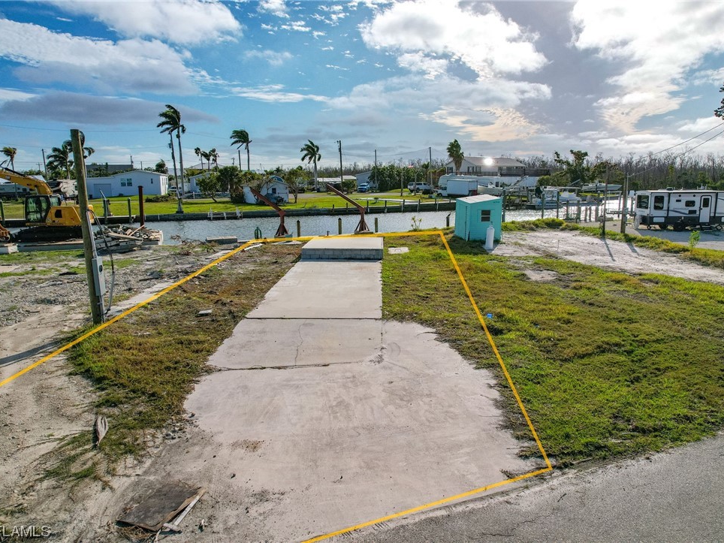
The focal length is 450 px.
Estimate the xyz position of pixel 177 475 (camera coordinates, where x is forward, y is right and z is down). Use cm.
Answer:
(404, -163, 181)

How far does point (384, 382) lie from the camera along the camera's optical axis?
576 cm

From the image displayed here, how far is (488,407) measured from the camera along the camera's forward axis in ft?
16.8

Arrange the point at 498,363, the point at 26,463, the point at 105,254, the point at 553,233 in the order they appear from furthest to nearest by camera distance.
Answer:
the point at 553,233 → the point at 105,254 → the point at 498,363 → the point at 26,463

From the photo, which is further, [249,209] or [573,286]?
[249,209]

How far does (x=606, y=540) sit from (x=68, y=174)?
77393mm

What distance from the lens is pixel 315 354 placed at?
669 centimetres

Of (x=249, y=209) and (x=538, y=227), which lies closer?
(x=538, y=227)

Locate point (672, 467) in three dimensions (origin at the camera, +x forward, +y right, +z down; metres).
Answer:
(4.04, 2.83, 1.79)

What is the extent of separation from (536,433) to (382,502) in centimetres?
185

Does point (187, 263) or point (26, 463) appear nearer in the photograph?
point (26, 463)

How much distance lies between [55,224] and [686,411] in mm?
23021

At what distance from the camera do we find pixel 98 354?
21.6 feet

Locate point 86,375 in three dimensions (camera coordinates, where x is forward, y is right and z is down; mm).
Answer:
(6038, -3616, 1364)

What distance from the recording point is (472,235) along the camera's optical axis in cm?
1795

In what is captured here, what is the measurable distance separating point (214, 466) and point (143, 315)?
528 centimetres

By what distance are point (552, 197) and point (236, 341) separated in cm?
5224

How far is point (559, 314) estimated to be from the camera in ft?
27.1

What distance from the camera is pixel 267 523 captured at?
3.48 m

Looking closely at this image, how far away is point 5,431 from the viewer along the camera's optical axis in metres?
4.77

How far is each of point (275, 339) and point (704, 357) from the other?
20.8 feet

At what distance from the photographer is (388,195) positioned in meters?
67.5

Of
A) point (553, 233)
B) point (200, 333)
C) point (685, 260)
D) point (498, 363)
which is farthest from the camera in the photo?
point (553, 233)
